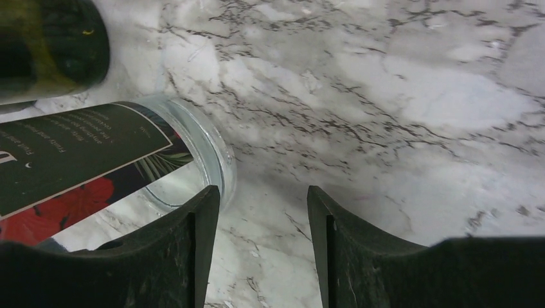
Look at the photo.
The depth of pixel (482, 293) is 3.0 cm.
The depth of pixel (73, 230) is 30.8 cm.
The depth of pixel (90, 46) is 17.6 cm.
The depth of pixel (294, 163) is 15.6 cm.
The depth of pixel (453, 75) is 11.1 cm.
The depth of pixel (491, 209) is 12.1 cm.
